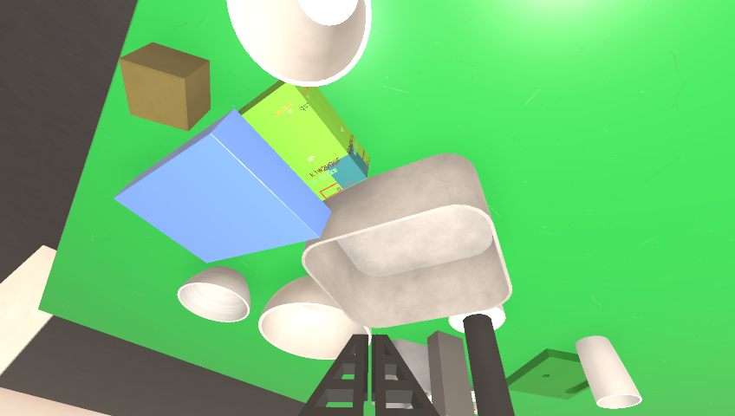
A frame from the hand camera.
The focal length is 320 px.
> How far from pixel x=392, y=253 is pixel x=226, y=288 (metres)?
roughly 0.242 m
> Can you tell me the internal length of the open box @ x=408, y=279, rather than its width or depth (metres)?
roughly 0.197 m
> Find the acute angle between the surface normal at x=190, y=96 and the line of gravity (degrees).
roughly 89 degrees
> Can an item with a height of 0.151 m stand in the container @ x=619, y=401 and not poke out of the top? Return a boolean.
false
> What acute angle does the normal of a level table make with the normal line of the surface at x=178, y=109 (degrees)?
roughly 0 degrees
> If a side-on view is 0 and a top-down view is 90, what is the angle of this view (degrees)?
roughly 49 degrees
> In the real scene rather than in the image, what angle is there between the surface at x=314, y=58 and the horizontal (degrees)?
roughly 83 degrees
